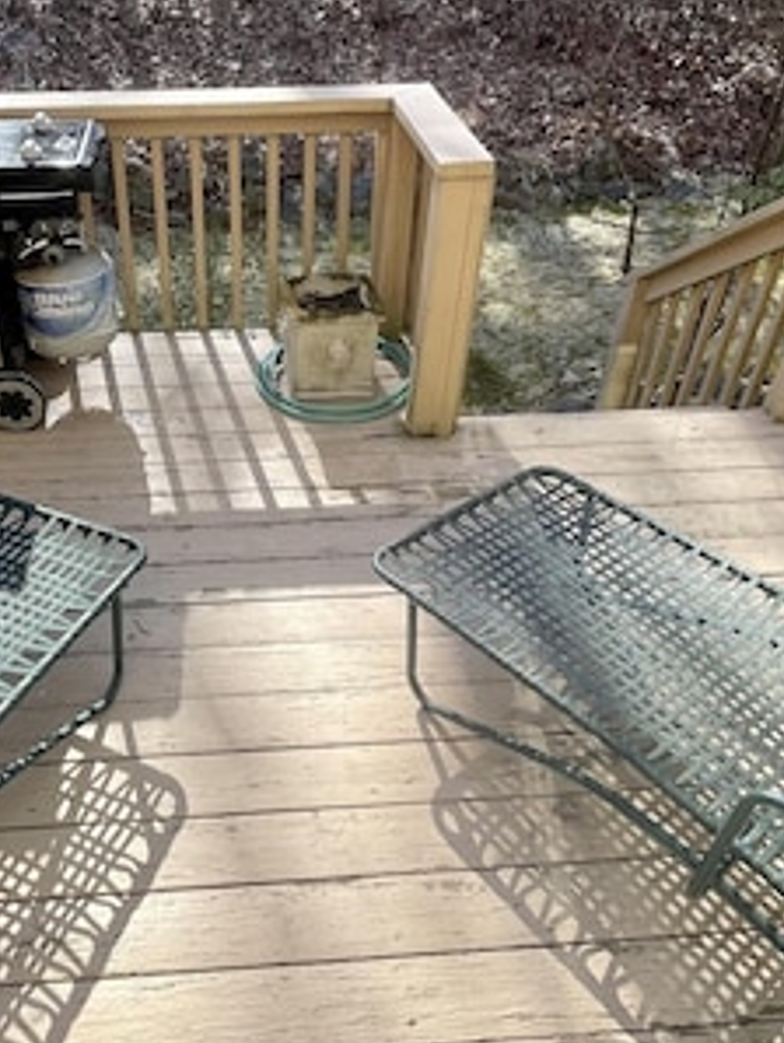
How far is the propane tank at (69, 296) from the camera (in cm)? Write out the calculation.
Edge pixels: (67, 245), (67, 363)
Actual size ≈ 31.2 cm
Size in the image = 363 − 245 = 118 px
Focal length ≈ 980 px
Distance = focal length × actual size ÷ size in the image = 980 × 31.2 ÷ 118 = 259.1 cm
